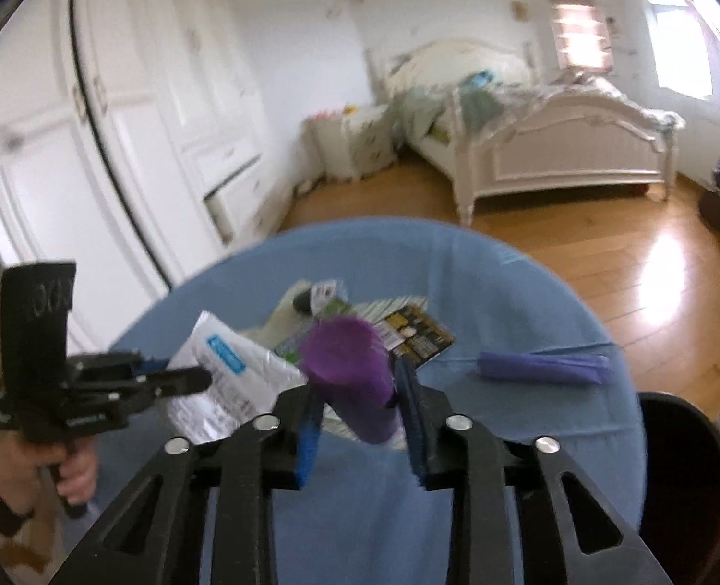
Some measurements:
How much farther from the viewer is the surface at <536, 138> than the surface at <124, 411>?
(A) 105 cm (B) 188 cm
(A) 105 cm

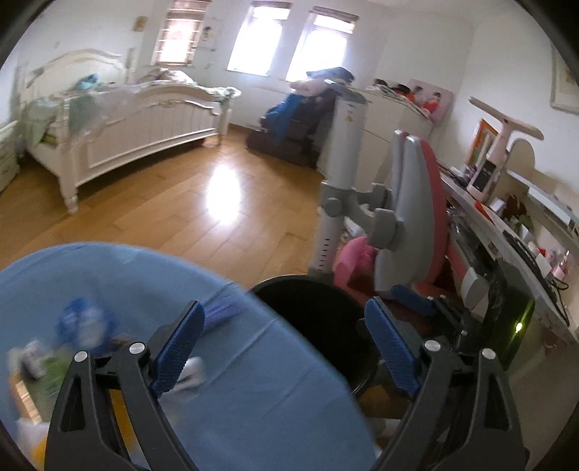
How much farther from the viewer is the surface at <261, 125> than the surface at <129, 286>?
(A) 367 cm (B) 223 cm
(B) 223 cm

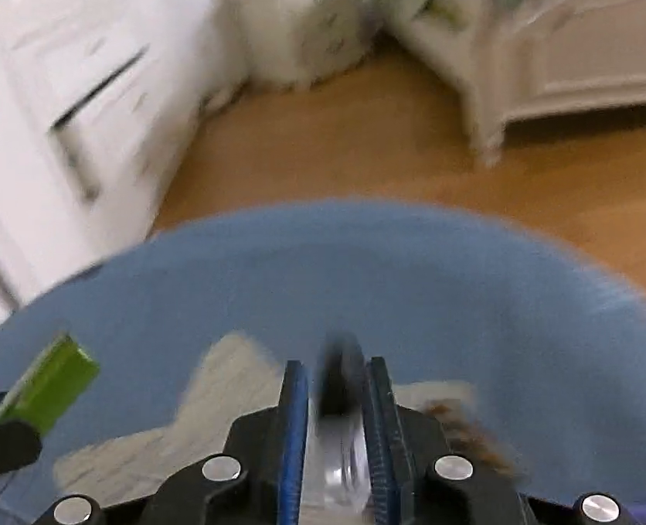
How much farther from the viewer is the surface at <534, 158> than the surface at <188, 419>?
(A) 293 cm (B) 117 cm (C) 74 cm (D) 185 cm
(B) 117 cm

